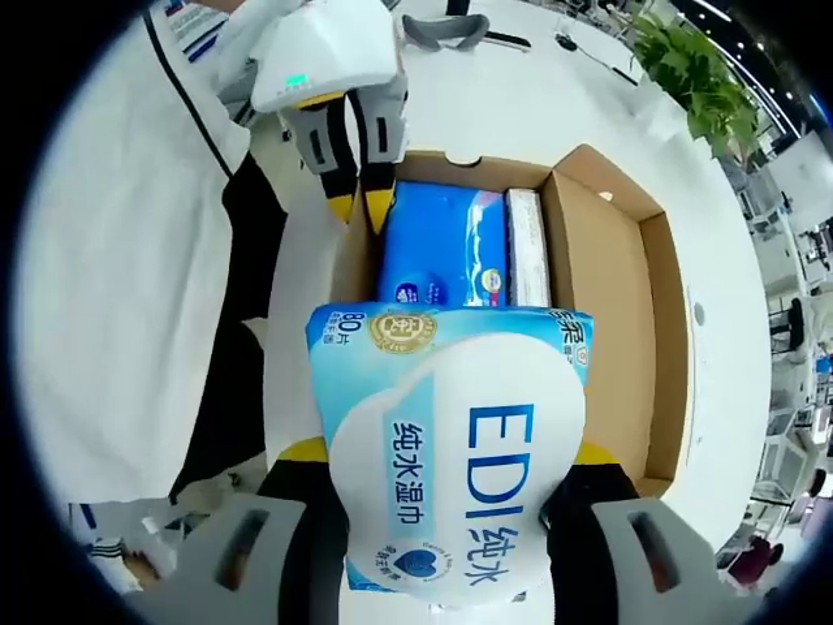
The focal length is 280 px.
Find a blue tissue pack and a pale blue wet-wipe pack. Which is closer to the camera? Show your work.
Blue tissue pack: at (444, 259), depth ~ 19.9 cm
Pale blue wet-wipe pack: at (452, 406), depth ~ 6.5 cm
Depths: 6.5 < 19.9
Closer to the camera: pale blue wet-wipe pack
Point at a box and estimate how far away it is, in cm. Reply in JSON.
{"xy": [614, 270], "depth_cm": 20.2}
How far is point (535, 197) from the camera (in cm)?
21.0
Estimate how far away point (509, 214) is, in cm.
21.1
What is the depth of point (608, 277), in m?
0.195
